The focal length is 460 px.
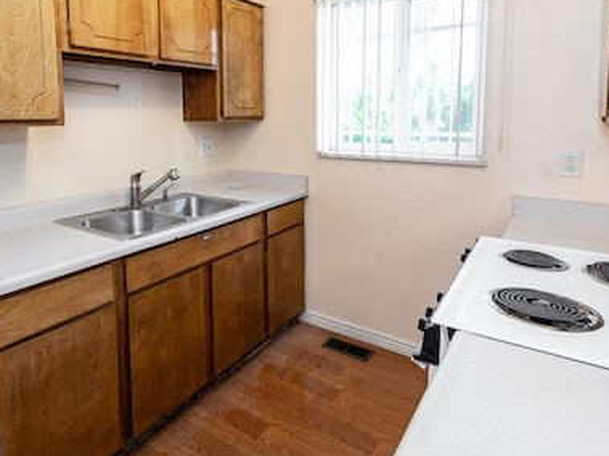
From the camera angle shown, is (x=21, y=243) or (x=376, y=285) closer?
(x=21, y=243)

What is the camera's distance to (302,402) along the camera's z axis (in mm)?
2244

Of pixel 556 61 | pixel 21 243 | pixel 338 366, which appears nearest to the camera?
pixel 21 243

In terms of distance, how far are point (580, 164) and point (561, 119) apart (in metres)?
0.21

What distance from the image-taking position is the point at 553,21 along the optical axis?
2067 mm

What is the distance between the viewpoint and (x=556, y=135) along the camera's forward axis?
2.14 meters

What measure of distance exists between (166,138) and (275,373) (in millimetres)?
1428

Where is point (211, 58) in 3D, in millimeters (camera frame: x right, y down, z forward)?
(-500, -904, 2391)

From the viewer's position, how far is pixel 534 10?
2094mm

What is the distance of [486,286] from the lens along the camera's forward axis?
4.34 feet

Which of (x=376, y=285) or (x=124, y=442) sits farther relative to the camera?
(x=376, y=285)

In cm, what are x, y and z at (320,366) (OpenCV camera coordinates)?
(8, 75, 255)

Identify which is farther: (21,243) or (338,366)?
(338,366)

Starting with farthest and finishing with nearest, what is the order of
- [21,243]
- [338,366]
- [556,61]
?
[338,366], [556,61], [21,243]

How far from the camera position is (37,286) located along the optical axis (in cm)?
136

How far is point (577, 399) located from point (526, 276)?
633mm

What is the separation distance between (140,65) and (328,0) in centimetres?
111

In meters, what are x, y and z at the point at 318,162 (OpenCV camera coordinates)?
(0.08, -0.39, 2.78)

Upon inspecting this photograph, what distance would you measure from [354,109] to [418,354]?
1691mm

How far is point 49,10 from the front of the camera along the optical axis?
157 centimetres

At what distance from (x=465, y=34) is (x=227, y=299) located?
1.71 metres

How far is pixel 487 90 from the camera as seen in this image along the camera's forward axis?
2234 mm

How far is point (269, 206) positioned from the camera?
2.50 metres
